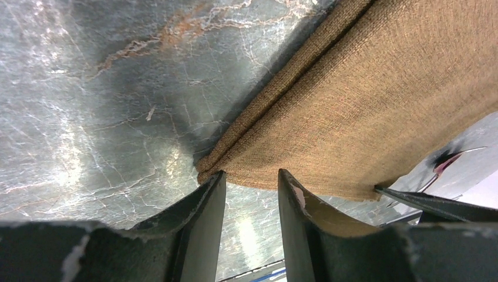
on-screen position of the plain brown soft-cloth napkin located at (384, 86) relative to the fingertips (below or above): above
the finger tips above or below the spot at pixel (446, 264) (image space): above
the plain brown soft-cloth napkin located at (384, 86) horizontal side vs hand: right
